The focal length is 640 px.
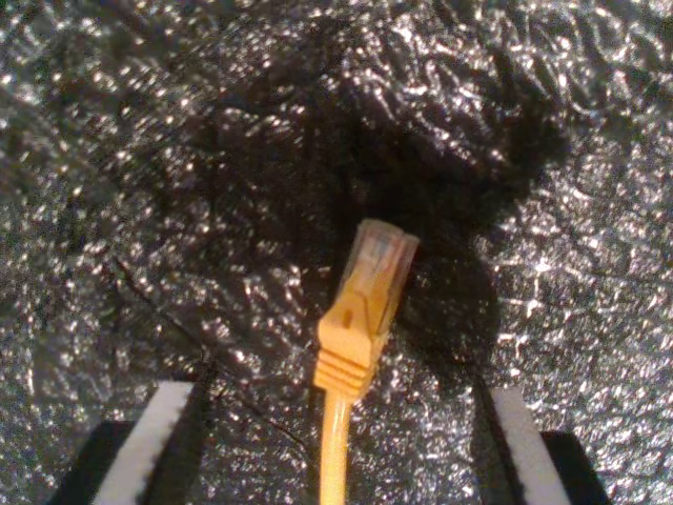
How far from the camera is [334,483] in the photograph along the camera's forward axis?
0.496 feet

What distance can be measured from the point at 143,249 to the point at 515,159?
7.7 cm

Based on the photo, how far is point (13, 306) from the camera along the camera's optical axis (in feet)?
0.437

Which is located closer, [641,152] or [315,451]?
[641,152]

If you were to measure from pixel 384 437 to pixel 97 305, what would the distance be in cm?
7.2

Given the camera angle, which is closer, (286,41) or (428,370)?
(286,41)

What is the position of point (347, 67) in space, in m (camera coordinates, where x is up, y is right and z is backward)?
(0.034, 0.001, -0.121)

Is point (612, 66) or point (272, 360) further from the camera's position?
point (272, 360)

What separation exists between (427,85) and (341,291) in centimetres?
4.4

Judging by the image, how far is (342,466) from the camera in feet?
0.490

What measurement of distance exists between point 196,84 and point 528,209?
7.1 centimetres

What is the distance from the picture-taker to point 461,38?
0.119 m

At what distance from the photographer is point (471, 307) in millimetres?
141

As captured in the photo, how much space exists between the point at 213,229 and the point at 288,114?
2.8 cm

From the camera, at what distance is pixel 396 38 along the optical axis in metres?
0.119

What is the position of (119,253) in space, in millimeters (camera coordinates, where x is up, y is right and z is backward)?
(-1, -46, -131)

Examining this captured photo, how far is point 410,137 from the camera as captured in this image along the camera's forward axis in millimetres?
126

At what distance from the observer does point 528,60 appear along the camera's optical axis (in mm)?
121

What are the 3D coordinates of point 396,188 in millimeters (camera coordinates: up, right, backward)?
(13, 11, -130)

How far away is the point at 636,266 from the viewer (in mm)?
139

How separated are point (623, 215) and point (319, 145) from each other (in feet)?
0.213
